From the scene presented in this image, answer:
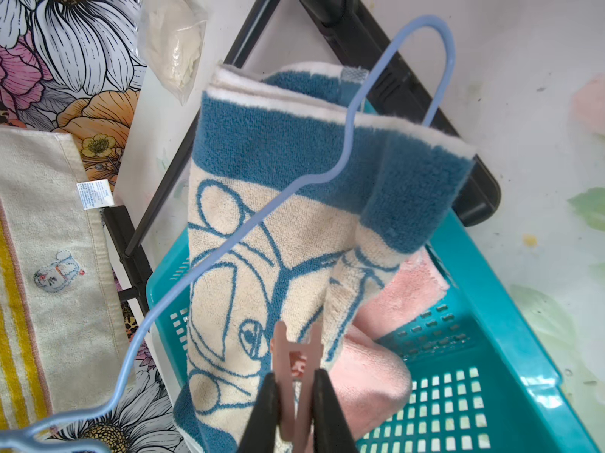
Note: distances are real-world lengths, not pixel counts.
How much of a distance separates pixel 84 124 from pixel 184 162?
25.6cm

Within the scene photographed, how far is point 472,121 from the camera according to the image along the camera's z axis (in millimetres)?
205

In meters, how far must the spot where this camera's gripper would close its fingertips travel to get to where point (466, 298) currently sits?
0.10

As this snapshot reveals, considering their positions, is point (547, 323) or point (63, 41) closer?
point (547, 323)

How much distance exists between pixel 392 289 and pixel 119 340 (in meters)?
0.37

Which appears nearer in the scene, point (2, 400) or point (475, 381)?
point (475, 381)

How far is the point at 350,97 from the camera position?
0.475 feet

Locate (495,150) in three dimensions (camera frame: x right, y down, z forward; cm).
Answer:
(14.5, -5.3, 19.9)

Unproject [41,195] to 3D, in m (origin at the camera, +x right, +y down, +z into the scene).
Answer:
(-0.322, -0.035, 0.302)

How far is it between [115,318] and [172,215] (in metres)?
0.18

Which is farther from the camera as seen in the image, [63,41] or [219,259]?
[63,41]

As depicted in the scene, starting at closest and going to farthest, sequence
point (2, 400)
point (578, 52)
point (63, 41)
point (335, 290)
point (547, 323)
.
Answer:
point (335, 290) → point (578, 52) → point (547, 323) → point (2, 400) → point (63, 41)

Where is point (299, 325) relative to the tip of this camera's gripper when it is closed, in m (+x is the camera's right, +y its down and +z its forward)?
(0.000, 0.019, 0.102)

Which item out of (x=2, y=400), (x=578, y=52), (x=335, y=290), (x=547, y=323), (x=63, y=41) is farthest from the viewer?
(x=63, y=41)

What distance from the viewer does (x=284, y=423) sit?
74 millimetres

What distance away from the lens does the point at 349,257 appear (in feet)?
0.48

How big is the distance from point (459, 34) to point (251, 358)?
0.996 feet

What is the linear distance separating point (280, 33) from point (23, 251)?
378mm

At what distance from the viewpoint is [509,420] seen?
156 millimetres

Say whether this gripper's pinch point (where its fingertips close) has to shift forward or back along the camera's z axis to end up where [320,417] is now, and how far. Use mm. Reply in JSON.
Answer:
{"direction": "back", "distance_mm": 24}

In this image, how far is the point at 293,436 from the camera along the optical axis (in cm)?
7.1

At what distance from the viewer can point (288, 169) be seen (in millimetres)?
169

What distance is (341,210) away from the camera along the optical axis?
0.16m

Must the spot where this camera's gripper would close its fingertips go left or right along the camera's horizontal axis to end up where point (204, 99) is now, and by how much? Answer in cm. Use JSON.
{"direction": "left", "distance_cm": 6.0}

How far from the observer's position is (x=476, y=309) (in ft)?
0.42

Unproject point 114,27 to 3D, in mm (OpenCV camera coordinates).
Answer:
(-294, -289, 398)

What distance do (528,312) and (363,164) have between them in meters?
0.18
